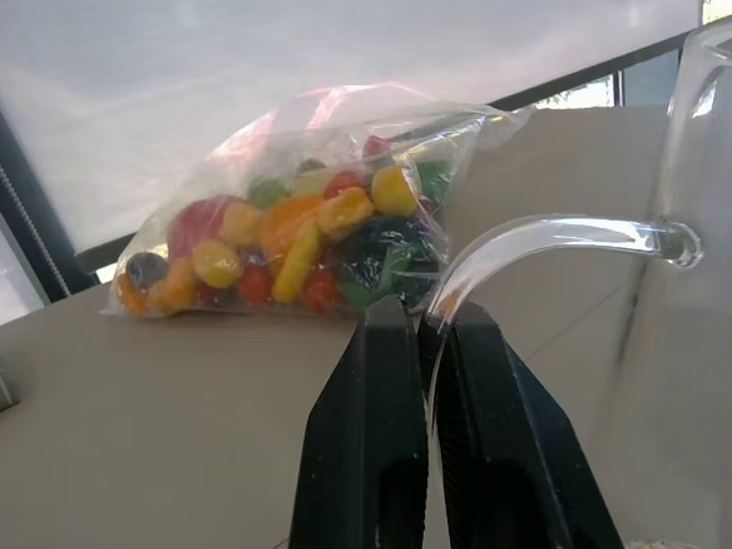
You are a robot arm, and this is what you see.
Question: closer one? point column 173, row 268 / point column 478, row 256
Reply in plain English.
Answer: That's point column 478, row 256.

Question: Find the depth of point column 517, row 80. Reply in plain English.
Answer: 1001 millimetres, roughly.

Question: Quick sanity check: point column 72, row 50 more than 980 millimetres out from the camera? (Y/N)
Answer: N

